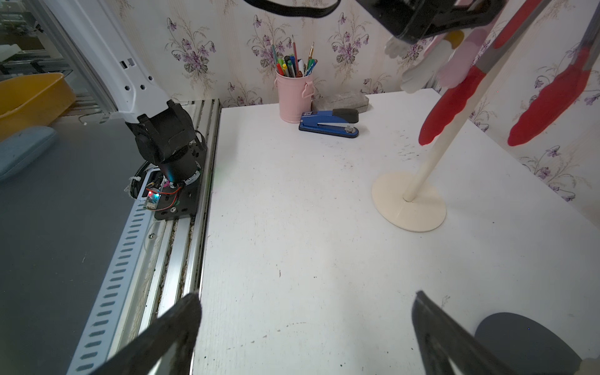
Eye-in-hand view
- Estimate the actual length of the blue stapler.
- 14.0 centimetres
